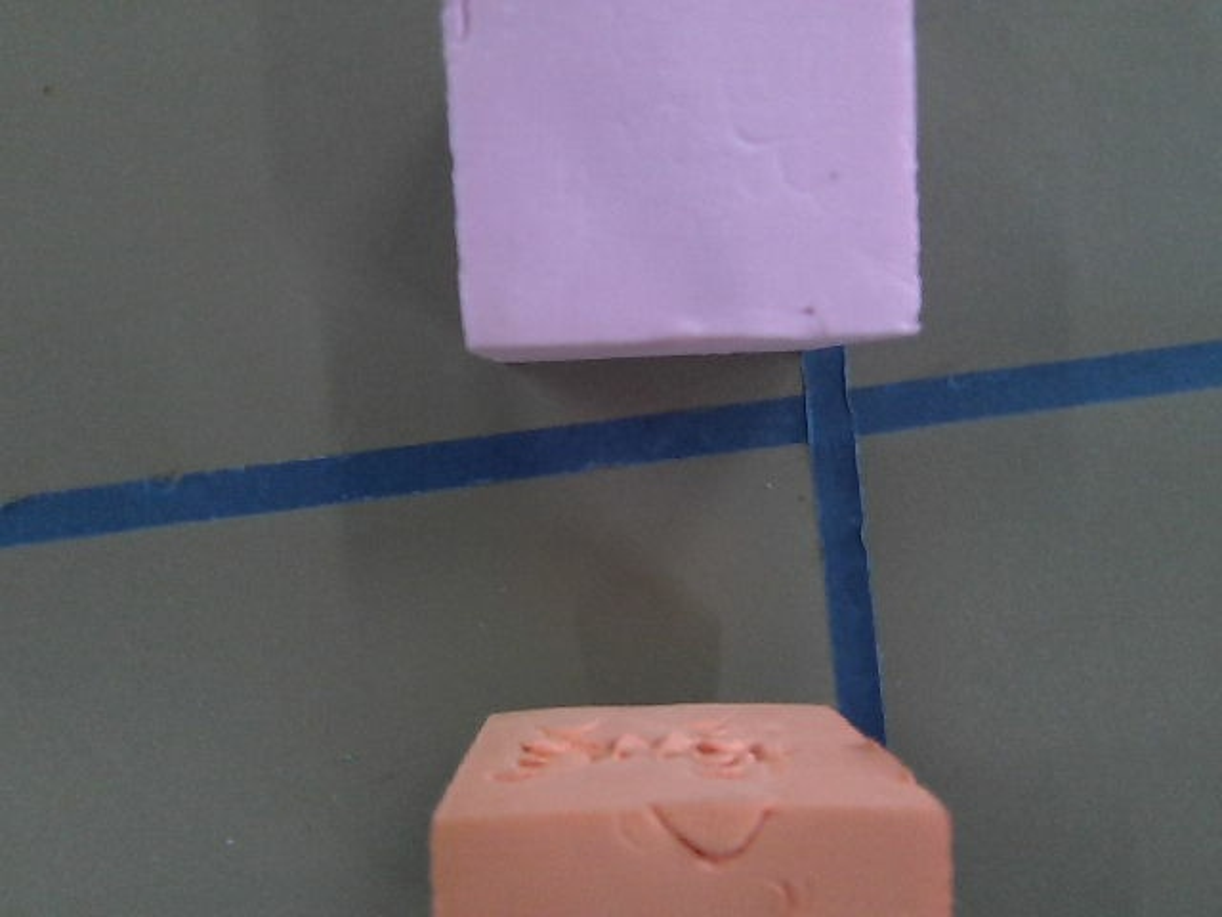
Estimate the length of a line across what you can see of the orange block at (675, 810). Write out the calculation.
Physical size ≈ 6.3 cm
Endpoints: (436, 810), (946, 810)
Size in the image = 946 - 436 = 510 px
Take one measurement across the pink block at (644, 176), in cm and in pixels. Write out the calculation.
Physical size ≈ 6.2 cm
Endpoints: (453, 181), (917, 170)
Size in the image = √((917 - 453)² + (181 - 170)²) = 464 px
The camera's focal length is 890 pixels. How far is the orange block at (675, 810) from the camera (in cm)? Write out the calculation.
Depth = focal length × physical size / size in the image = 890 × 6.3 / 510 = 11.0 cm
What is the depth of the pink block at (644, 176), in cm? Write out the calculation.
Depth = focal length × physical size / size in the image = 890 × 6.2 / 464 = 11.9 cm
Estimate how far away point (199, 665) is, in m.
0.18
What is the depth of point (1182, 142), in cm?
18.0
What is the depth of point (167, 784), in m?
0.18
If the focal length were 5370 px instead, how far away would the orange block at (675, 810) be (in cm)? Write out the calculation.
Depth = focal length × physical size / size in the image = 5370 × 6.3 / 510 = 66.3 cm
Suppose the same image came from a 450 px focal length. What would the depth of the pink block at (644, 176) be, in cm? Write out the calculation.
Depth = focal length × physical size / size in the image = 450 × 6.2 / 464 = 6.0 cm
